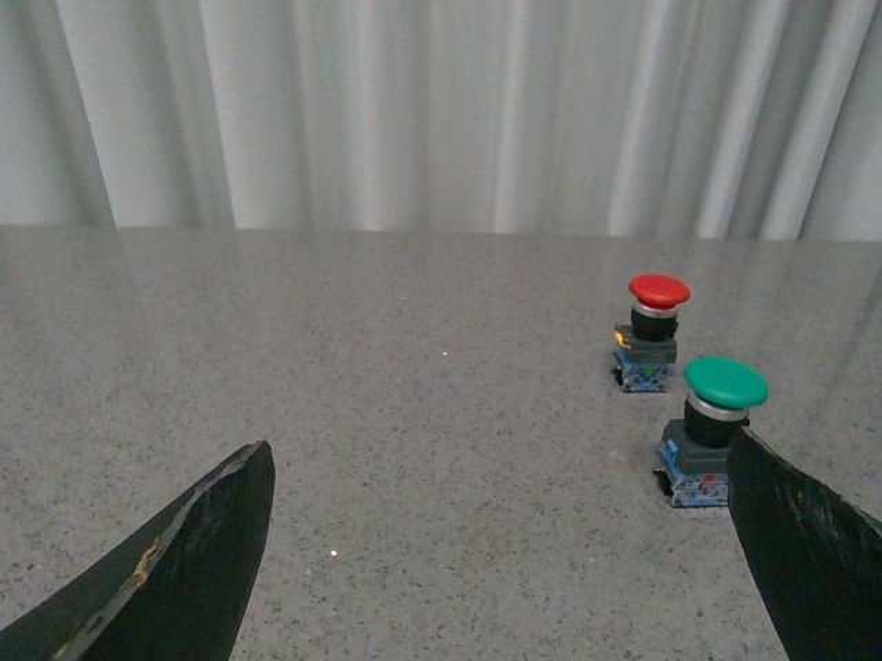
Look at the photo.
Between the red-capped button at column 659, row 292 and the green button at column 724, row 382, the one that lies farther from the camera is the red-capped button.
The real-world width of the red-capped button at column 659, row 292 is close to 36 mm.
